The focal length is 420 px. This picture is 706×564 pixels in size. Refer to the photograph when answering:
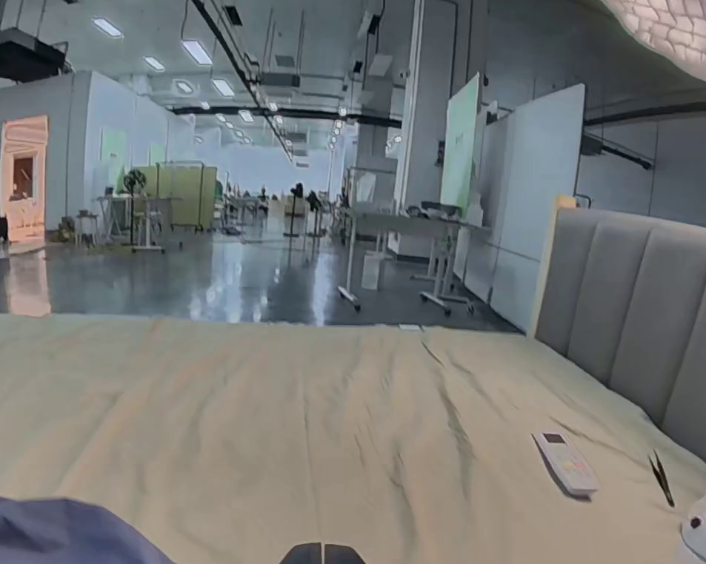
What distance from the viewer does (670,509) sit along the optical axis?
0.370 m

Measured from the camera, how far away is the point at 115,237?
5.546 metres

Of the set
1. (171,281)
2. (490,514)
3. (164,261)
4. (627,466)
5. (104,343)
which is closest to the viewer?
(490,514)

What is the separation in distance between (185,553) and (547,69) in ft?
27.612

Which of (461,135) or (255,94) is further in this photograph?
(255,94)

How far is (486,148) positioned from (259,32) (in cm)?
527.4

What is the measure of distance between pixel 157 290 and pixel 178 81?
17.540 feet

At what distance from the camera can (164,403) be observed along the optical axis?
519 mm

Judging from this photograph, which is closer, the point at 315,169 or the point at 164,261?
the point at 164,261

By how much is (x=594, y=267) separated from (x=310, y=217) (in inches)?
247.00

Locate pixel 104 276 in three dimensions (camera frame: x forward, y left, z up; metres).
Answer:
(3.794, 2.489, 0.152)

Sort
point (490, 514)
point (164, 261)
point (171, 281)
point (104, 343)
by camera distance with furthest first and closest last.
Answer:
point (164, 261) → point (171, 281) → point (104, 343) → point (490, 514)

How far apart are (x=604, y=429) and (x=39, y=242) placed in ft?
24.409

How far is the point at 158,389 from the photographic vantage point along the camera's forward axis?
1.824ft

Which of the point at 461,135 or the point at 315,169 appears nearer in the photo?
the point at 461,135

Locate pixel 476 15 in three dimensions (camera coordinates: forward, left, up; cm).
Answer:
(545.9, -185.0, 407.8)

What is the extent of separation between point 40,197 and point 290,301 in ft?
18.446

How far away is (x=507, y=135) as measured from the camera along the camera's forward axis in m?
3.470

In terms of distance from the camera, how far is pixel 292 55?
7.164 meters

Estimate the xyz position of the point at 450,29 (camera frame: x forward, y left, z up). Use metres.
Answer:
(5.497, -1.441, 3.772)

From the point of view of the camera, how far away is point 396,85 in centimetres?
707.5

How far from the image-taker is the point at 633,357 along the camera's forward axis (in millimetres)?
672

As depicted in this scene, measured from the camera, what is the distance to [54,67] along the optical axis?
5382 mm
